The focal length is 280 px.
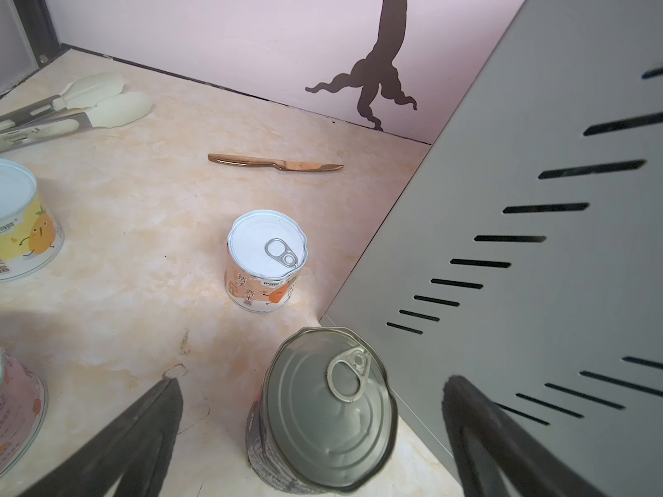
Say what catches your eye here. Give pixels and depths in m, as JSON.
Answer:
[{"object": "tall dark can", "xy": [327, 413], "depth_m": 0.145}]

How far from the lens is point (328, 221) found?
38.5 cm

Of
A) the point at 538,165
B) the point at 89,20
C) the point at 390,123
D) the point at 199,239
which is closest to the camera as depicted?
the point at 538,165

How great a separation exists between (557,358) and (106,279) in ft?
1.100

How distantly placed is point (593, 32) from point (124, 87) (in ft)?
1.806

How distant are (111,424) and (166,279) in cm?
22.1

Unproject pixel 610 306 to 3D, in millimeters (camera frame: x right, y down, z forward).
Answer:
(119, 23, 131)

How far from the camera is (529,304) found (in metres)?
0.152

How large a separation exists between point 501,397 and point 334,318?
0.134m

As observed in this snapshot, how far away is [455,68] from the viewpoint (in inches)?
23.12

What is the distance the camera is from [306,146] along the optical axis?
478 millimetres

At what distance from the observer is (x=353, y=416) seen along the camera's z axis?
0.149 meters

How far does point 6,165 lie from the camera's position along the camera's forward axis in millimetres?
207

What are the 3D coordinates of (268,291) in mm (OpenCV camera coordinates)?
(-58, 36, 248)

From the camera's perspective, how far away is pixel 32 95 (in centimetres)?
33.6

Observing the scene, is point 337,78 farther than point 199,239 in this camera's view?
Yes

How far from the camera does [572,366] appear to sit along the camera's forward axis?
0.153m

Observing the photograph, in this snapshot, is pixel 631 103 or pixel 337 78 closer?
pixel 631 103
